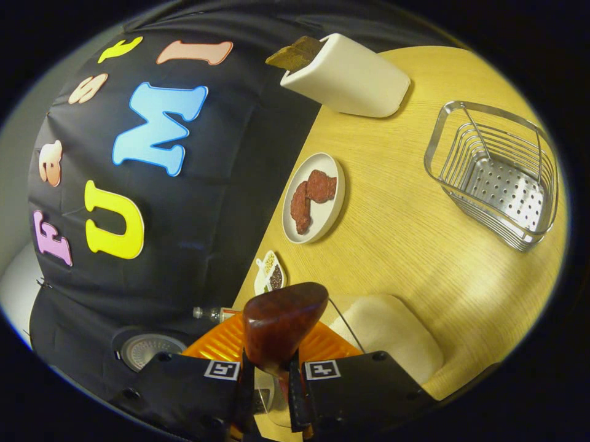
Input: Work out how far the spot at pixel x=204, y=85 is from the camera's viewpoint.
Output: About 44.1 cm from the camera.
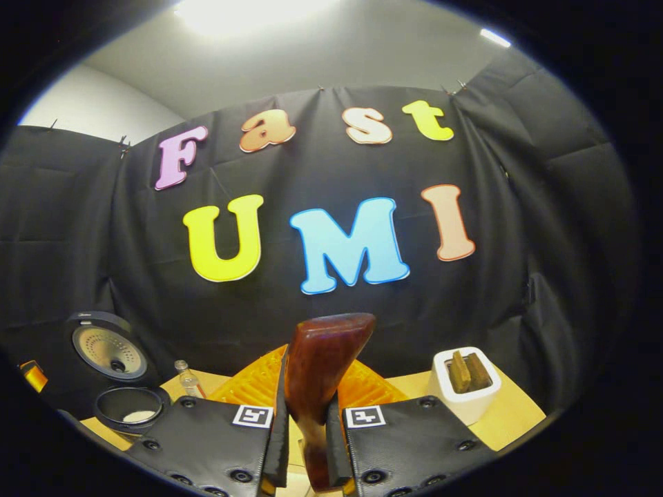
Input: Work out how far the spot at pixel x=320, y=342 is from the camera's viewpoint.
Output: About 7.0 cm from the camera.
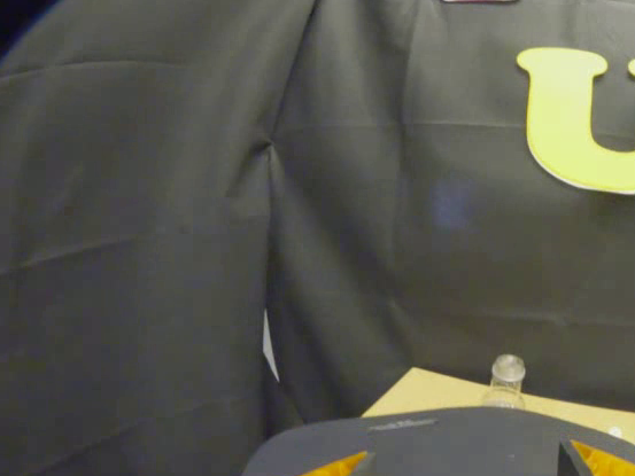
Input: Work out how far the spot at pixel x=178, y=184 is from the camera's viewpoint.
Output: About 68.6 cm from the camera.
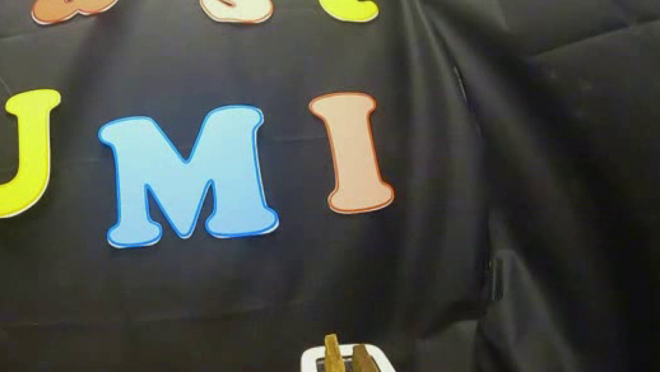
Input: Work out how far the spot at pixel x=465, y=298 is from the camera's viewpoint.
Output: About 96.8 cm from the camera.
